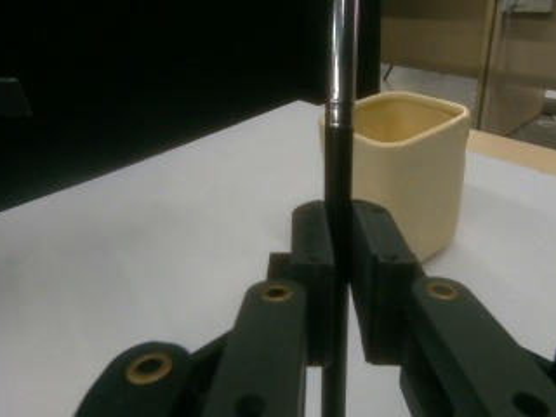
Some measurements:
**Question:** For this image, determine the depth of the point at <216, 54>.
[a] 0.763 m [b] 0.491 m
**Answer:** a

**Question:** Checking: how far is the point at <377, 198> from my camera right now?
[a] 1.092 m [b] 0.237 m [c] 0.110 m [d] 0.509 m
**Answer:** b

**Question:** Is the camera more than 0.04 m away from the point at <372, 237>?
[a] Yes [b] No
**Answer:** a

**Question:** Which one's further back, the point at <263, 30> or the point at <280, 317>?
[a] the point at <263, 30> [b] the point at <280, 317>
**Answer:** a

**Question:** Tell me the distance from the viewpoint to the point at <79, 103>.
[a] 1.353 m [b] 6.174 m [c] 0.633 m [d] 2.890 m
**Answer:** c

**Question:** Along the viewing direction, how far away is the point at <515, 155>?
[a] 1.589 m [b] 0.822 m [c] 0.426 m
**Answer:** c

